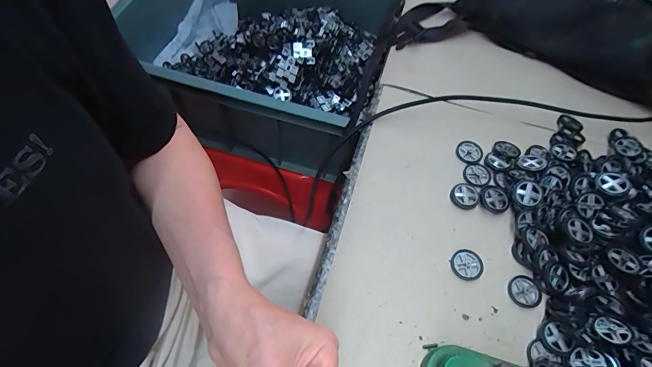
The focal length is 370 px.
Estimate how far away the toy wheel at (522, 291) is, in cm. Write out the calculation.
Opposite edges: (507, 292), (541, 292)
Physical span ≈ 3.0 cm
Span in the image = 541 − 507 = 34 px
Depth = focal length × physical span / span in the image = 370 × 3.0 / 34 = 32.6 cm
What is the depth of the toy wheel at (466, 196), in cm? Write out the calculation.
Opposite edges: (449, 196), (479, 196)
Physical span ≈ 2.9 cm
Span in the image = 479 − 449 = 30 px
Depth = focal length × physical span / span in the image = 370 × 2.9 / 30 = 35.8 cm
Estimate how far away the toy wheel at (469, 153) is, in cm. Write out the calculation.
Opposite edges: (455, 152), (483, 152)
Physical span ≈ 3.0 cm
Span in the image = 483 − 455 = 28 px
Depth = focal length × physical span / span in the image = 370 × 3.0 / 28 = 39.6 cm
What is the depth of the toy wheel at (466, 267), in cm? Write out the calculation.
Opposite edges: (450, 265), (483, 265)
Physical span ≈ 3.0 cm
Span in the image = 483 − 450 = 33 px
Depth = focal length × physical span / span in the image = 370 × 3.0 / 33 = 33.6 cm
